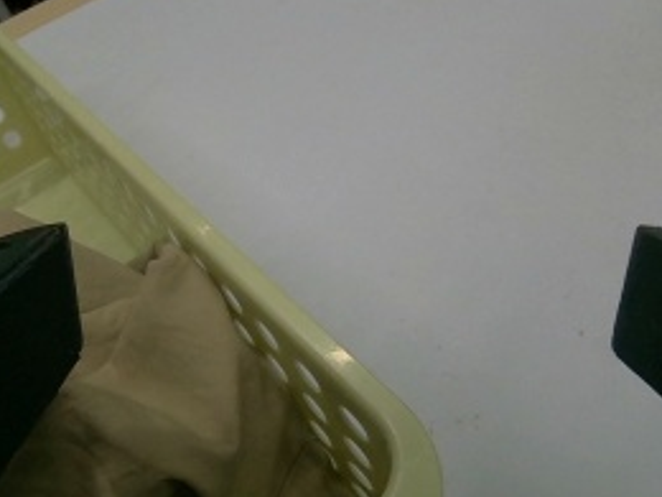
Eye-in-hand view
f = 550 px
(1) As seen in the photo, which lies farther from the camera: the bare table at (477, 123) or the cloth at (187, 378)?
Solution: bare table
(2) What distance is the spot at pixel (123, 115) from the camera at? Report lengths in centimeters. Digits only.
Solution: 31.7
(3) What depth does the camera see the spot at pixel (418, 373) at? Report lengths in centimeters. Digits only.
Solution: 19.8
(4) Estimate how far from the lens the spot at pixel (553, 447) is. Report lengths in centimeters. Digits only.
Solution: 17.8
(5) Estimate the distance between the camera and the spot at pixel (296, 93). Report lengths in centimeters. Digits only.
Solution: 30.7
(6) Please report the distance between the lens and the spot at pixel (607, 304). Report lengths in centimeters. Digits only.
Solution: 20.5
